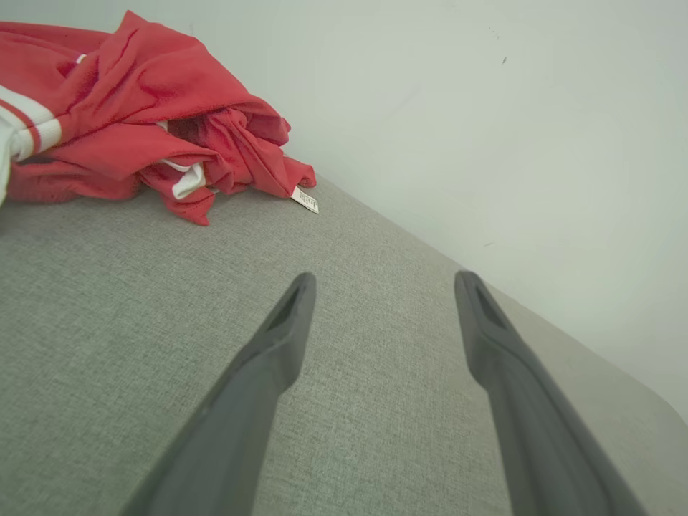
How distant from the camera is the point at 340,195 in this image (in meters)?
0.448

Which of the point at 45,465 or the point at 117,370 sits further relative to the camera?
the point at 117,370

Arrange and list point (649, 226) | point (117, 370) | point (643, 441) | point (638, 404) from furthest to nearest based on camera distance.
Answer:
point (649, 226) > point (638, 404) > point (643, 441) > point (117, 370)

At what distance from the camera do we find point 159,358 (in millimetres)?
186

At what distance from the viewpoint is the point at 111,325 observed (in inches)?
7.37

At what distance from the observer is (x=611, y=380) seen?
1.512ft

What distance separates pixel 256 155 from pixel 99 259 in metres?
0.125

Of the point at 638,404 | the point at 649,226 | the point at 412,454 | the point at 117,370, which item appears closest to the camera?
the point at 117,370

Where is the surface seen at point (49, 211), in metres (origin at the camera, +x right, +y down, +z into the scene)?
(-0.170, -0.027, 0.216)

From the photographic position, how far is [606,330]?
2.199ft

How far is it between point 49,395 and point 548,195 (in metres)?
0.649

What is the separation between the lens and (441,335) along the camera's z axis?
1.015ft

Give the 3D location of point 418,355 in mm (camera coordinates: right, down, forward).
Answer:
(61, 78, 275)

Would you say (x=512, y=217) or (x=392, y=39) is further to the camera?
(x=512, y=217)

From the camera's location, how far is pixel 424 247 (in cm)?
44.8

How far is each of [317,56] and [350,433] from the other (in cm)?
51.9

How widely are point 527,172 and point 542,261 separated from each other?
17.8cm

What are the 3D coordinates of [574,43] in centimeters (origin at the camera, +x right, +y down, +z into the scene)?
(32.5, -30.6, 46.3)

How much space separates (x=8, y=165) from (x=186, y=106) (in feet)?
0.332

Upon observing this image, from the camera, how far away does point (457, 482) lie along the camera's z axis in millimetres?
211

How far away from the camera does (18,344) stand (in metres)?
0.164

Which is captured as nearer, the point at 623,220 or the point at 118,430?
the point at 118,430

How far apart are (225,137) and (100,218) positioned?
0.312ft
